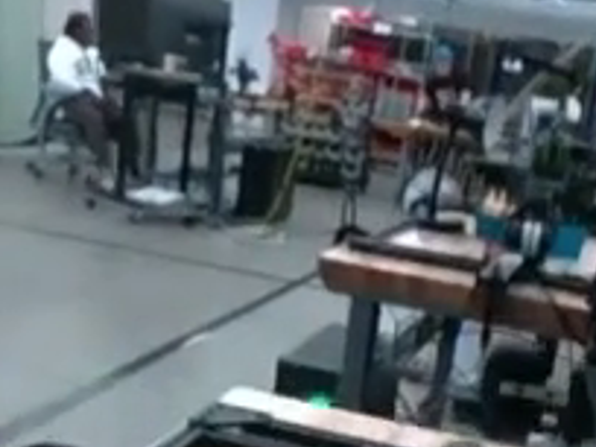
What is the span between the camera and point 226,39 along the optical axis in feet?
18.516

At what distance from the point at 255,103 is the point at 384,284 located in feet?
11.816

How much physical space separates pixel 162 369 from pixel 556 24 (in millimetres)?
2848

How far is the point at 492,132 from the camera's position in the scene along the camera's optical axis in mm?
2582

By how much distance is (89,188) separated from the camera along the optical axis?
611.1cm

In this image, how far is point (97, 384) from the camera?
140.25 inches

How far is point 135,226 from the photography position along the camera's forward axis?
18.292 feet

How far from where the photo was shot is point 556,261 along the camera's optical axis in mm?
2165

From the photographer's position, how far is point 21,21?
5.803 metres

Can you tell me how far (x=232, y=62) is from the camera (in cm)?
573.8

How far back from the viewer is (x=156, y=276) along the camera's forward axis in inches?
199.89

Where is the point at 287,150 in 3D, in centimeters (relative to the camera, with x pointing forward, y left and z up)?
(555.6, 3.5, 40.5)

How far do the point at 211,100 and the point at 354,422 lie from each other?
476.7 centimetres

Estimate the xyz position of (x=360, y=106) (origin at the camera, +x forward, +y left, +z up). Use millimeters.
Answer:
(5240, -359, 624)

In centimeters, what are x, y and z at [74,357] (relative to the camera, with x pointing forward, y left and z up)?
(381.5, 85.0, -53.1)
